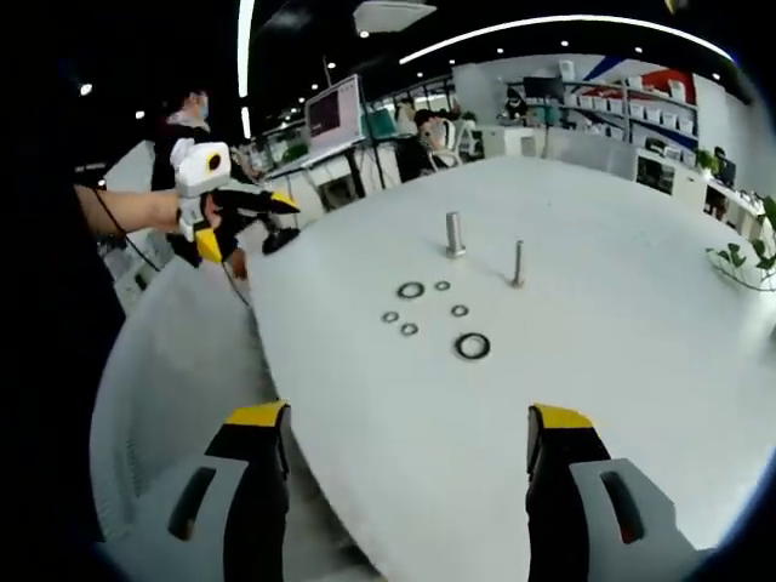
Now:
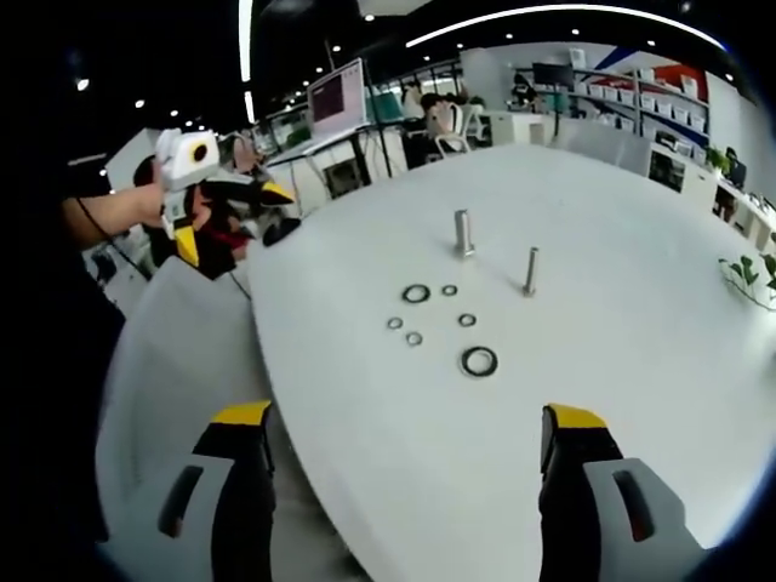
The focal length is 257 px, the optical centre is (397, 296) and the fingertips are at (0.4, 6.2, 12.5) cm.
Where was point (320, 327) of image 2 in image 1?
[321, 324]
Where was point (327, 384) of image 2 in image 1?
[328, 375]
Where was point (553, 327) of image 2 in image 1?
[541, 313]
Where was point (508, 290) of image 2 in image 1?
[498, 283]
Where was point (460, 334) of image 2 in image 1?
[454, 323]
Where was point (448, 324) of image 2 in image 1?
[441, 315]
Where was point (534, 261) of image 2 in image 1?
[520, 254]
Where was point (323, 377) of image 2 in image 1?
[324, 369]
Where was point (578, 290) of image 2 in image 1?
[565, 280]
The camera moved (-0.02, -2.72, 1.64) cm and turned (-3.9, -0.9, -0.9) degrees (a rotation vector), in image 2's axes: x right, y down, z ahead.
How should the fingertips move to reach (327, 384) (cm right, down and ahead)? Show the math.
Match in image 1: (328, 375)
Lens distortion: too large to triangulate
Depth ≈ 24.2 cm
Right of the camera ≈ -7.0 cm
Down from the camera ≈ 8.9 cm
Offset = (right, down, depth) − fingertips = (-7.0, 8.9, 24.2) − (0.4, 6.2, 12.5) = (-7.4, 2.7, 11.7) cm
Between the fingers? no
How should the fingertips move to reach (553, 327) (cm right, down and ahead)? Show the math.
Match in image 1: (541, 313)
Lens distortion: too large to triangulate
Depth ≈ 23.4 cm
Right of the camera ≈ 16.4 cm
Down from the camera ≈ 3.3 cm
Offset = (right, down, depth) − fingertips = (16.4, 3.3, 23.4) − (0.4, 6.2, 12.5) = (16.0, -2.9, 10.9) cm
Between the fingers? no
